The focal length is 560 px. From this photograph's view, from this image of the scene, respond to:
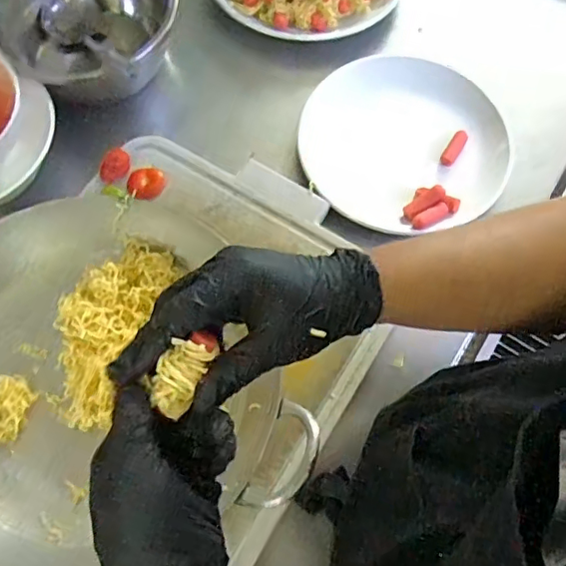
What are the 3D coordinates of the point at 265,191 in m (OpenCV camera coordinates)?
(-0.019, -0.097, 0.592)

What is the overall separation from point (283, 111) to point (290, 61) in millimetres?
60

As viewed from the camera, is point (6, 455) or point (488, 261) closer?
point (488, 261)

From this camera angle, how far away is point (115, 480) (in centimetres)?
28.7

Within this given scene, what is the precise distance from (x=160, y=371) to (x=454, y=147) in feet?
1.514

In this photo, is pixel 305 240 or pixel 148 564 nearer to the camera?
pixel 148 564

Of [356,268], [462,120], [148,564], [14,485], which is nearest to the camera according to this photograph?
[148,564]

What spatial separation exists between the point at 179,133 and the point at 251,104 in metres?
0.104

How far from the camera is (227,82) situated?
72.0cm

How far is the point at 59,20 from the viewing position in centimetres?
69.6

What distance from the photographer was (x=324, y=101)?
0.641 metres

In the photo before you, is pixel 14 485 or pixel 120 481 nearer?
pixel 120 481

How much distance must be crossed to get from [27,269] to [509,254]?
434mm

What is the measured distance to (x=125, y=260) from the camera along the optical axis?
54.0cm

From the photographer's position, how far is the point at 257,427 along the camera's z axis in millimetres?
481

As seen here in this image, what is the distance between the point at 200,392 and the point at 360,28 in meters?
0.554

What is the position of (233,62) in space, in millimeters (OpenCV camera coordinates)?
(-63, -279, 711)

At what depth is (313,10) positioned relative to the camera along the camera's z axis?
68.3 cm

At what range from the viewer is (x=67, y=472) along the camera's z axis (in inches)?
18.90

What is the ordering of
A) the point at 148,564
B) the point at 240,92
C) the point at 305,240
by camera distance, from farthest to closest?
the point at 240,92 → the point at 305,240 → the point at 148,564

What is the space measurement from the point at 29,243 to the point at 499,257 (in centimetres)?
41.7

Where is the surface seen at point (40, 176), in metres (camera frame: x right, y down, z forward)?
(-0.286, -0.126, 0.667)

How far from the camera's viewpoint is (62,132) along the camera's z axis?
66.0 cm
